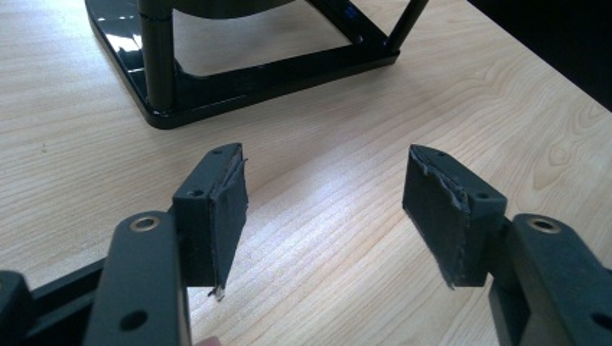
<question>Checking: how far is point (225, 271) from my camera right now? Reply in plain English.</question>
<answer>8.8 centimetres, roughly.</answer>
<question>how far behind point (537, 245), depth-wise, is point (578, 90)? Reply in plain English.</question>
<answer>40.6 centimetres, approximately.</answer>
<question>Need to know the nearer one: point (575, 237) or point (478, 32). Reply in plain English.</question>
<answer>The closer one is point (575, 237).</answer>
